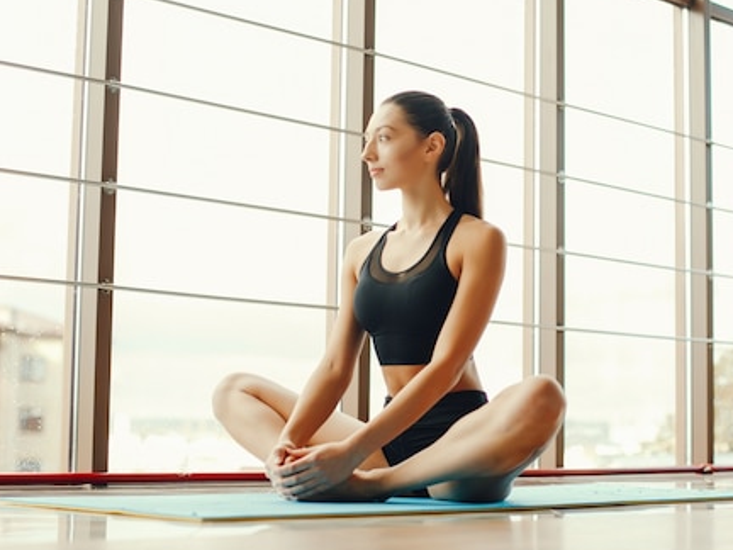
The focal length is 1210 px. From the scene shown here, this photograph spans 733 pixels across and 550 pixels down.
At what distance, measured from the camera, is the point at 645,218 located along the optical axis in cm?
412

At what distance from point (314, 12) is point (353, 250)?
1.52m

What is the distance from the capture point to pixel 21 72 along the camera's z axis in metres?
2.79

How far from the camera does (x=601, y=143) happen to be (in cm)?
401

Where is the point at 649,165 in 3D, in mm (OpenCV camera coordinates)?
(979, -379, 4170)

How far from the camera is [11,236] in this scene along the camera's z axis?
2.76 metres

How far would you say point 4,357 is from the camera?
2.74 m

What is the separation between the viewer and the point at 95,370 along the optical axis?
2.71 metres

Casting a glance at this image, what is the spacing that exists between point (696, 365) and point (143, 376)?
6.84ft

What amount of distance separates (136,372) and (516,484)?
937mm

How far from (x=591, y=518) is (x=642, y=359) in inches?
102

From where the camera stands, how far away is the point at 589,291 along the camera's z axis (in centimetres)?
392

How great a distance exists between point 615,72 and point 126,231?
197 centimetres

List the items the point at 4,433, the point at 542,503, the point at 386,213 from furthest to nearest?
1. the point at 386,213
2. the point at 4,433
3. the point at 542,503

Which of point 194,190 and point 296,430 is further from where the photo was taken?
point 194,190

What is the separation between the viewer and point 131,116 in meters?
2.96

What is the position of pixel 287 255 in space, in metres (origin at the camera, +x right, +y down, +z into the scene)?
(-0.21, -0.05, 3.18)

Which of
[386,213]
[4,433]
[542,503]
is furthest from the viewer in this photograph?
[386,213]

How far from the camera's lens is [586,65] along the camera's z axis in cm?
403

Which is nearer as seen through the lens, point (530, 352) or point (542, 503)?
point (542, 503)

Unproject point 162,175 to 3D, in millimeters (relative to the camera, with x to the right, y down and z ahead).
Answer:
(-501, -244, 2980)

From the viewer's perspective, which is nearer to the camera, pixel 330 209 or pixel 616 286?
pixel 330 209

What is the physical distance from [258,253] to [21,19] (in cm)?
81
